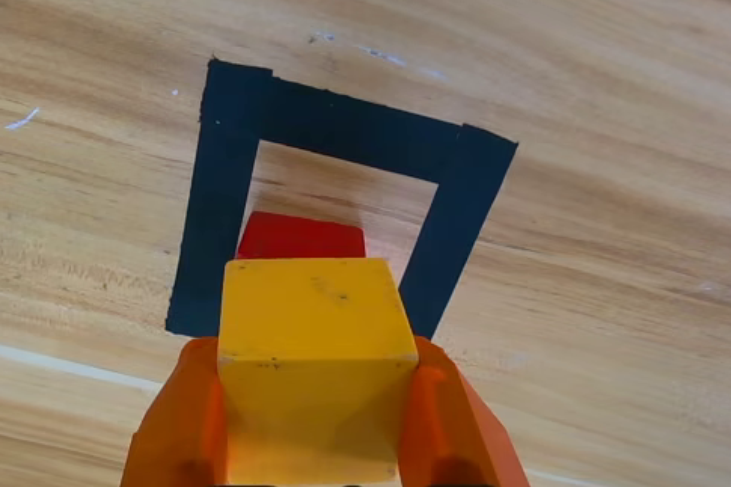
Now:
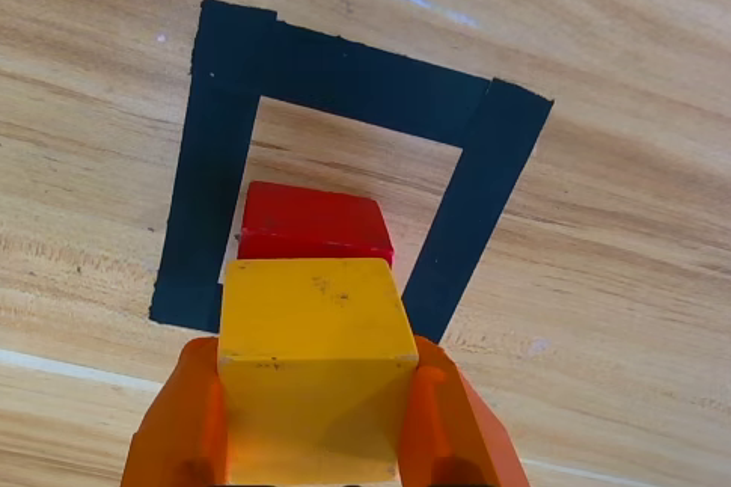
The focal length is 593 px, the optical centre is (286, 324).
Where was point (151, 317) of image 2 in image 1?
[167, 328]
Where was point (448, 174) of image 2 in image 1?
[426, 206]
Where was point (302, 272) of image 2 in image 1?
moved
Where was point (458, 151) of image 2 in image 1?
[435, 186]
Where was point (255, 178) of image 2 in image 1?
[256, 209]
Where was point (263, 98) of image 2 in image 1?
[261, 141]
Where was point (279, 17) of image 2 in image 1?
[274, 74]
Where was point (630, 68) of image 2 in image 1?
[586, 115]
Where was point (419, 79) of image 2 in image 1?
[397, 124]
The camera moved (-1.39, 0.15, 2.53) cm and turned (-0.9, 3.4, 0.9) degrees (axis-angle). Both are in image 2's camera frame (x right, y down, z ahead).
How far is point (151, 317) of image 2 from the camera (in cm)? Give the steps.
Match in image 1: (167, 328)
Lens distortion: small
Without the rotation = (167, 328) rotated by (0.9, -3.4, -0.9) degrees = (130, 321)
Shift in x = 130 - 151 = -21 px
Pixels from centre = 130 - 286 = -156 px
Depth = (focal length * move right - pixels from centre * move ahead) / shift = (593 * (-1.39) - (-156) * 2.53) / (-21) = (-824.27 - (-394.68)) / (-21) = -429.59 / (-21) = 20.5 cm
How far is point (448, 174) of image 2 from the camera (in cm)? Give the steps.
Match in image 1: (426, 206)
Lens distortion: small
Without the rotation = (426, 206) rotated by (0.9, -3.4, -0.9) degrees = (388, 196)
Shift in x = 388 - 448 = -60 px
Pixels from centre = 388 - 286 = 102 px
Depth = (focal length * move right - pixels from centre * move ahead) / shift = (593 * (-1.39) - 102 * 2.53) / (-60) = (-824.27 - 258.06) / (-60) = -1082.33 / (-60) = 18.0 cm
